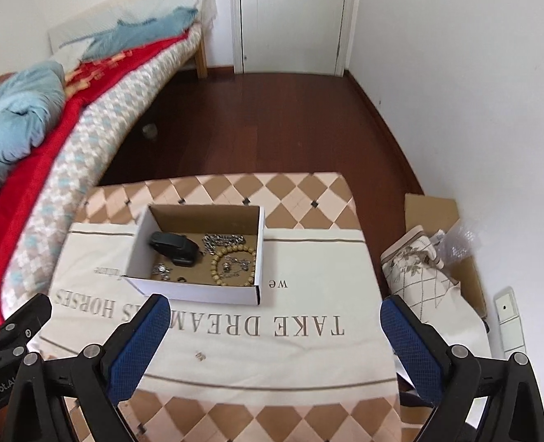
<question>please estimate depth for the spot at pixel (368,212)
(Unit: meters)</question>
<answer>1.029 m.</answer>
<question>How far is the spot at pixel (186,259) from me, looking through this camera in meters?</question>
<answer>0.369 m.</answer>
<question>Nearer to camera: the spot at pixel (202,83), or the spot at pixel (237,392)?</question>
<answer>The spot at pixel (237,392).</answer>
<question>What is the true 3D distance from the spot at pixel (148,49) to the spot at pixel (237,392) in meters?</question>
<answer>1.581 m.</answer>
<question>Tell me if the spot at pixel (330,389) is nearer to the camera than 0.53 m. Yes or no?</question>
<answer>Yes.</answer>
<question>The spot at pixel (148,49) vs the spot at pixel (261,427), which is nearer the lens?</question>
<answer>The spot at pixel (261,427).</answer>
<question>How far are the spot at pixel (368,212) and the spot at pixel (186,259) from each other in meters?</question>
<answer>0.857 m.</answer>
